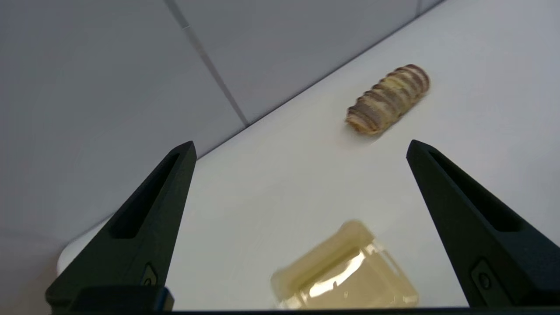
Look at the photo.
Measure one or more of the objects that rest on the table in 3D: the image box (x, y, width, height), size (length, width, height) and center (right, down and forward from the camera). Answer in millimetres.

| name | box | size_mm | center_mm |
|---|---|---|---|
| brown striped pastry | [346, 64, 84, 71] | [147, 60, 53] | [177, -85, 458] |

